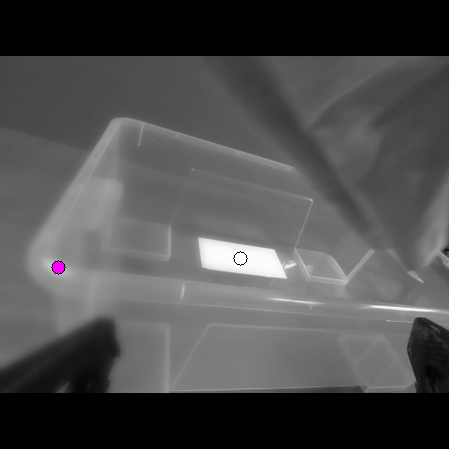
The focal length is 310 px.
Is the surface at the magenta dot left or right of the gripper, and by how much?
Left 9.8 centimeters

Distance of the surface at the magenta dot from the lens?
14.4 centimeters

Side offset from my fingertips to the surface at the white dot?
Left 3.3 centimeters

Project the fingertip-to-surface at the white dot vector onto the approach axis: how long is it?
29.1 centimeters

